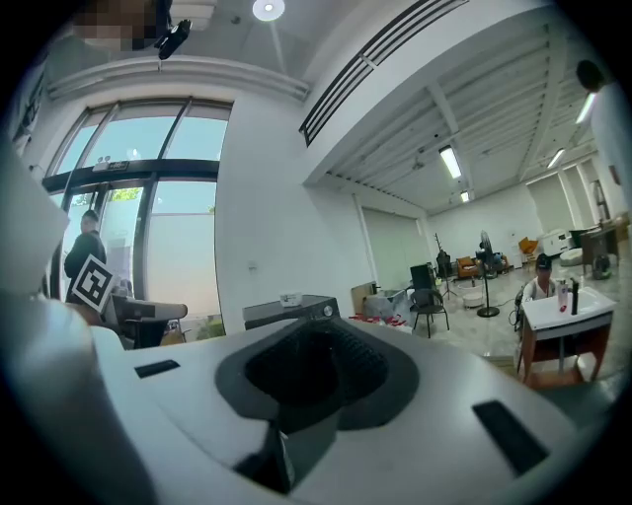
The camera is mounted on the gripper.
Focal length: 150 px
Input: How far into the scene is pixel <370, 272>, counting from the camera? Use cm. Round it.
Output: Close to 247 cm.
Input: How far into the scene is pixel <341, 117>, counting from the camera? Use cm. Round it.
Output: Close to 136 cm.
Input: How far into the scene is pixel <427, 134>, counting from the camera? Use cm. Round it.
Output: Close to 146 cm.
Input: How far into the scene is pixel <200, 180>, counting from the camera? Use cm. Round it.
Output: Close to 164 cm.
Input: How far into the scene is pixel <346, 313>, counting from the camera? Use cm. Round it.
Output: Close to 201 cm.
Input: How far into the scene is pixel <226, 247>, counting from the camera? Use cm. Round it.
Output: Close to 140 cm.
